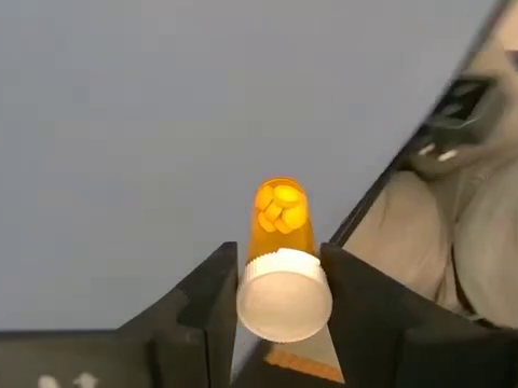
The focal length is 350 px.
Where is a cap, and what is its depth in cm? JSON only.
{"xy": [284, 294], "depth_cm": 9.4}
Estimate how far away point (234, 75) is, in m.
0.228
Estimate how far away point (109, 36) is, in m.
0.197
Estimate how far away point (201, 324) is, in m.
0.060
